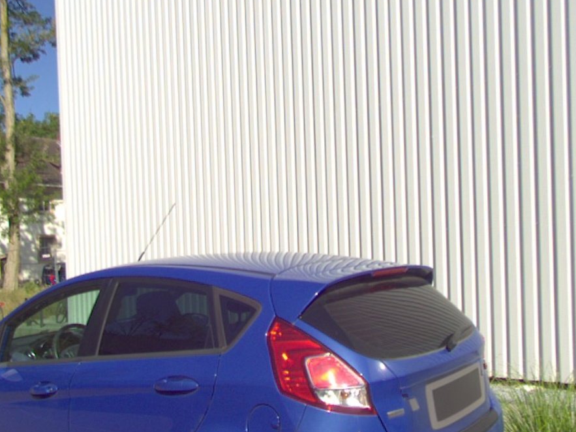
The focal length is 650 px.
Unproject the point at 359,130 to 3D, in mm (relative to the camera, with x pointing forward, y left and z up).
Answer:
(7588, -785, 934)

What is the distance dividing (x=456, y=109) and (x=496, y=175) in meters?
0.81

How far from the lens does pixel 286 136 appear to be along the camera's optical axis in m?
8.21

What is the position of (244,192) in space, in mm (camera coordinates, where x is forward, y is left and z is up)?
(8590, 577, 299)

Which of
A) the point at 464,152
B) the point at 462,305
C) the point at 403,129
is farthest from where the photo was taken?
the point at 403,129

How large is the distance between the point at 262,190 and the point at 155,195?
6.84 feet

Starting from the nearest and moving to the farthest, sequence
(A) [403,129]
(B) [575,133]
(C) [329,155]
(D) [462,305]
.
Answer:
(D) [462,305], (B) [575,133], (A) [403,129], (C) [329,155]

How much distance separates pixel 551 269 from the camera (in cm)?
619

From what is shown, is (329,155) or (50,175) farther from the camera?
(50,175)

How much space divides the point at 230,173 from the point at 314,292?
6.39 metres

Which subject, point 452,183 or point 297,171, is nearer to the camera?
point 452,183

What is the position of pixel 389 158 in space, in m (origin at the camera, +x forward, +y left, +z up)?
(7.30, -1.09, 0.59)

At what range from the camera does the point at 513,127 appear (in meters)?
6.52

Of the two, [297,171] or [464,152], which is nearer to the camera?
[464,152]

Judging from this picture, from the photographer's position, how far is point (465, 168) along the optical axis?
6759 mm

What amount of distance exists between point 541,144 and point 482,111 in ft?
2.27

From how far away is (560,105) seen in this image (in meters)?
6.23

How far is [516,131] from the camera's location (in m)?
6.50

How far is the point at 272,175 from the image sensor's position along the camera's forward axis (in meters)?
8.31

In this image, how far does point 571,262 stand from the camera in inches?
241

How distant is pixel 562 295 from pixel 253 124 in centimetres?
420

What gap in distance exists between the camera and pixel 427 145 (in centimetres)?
703

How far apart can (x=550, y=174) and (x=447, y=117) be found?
1.18 meters
